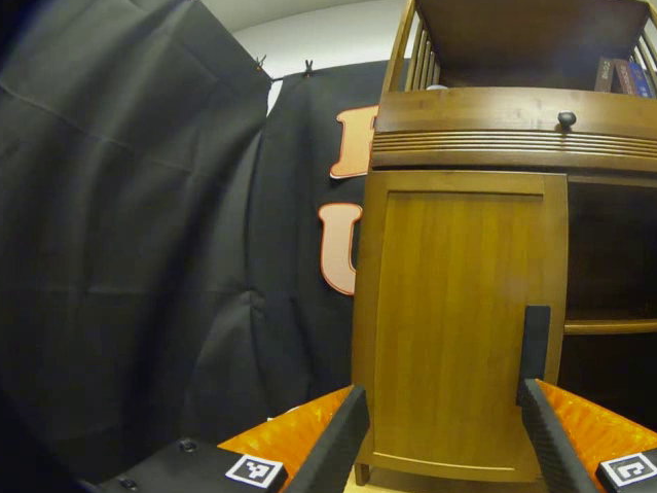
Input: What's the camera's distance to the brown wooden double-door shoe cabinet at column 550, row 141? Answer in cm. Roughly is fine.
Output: 34 cm
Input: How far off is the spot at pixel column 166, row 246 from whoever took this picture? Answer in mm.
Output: 892 mm
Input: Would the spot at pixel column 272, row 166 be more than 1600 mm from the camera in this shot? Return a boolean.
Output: False
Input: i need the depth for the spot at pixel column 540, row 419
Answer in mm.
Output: 98 mm
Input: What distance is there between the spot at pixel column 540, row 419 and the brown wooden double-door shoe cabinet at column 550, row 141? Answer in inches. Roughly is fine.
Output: 16 in
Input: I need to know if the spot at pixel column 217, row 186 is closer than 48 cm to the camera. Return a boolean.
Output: False
